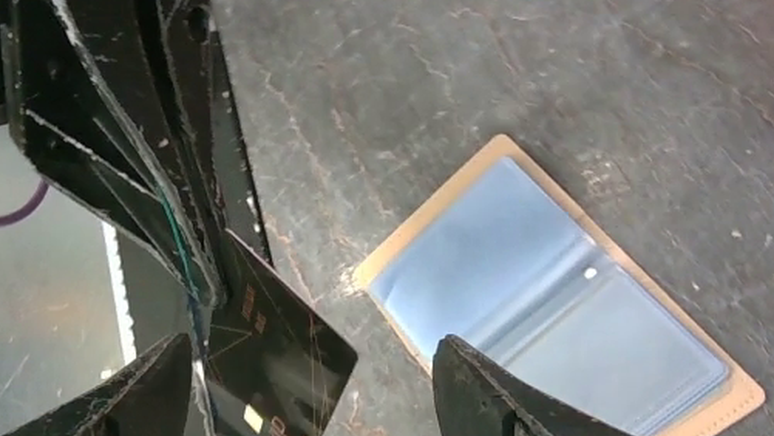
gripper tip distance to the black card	1.4 inches.
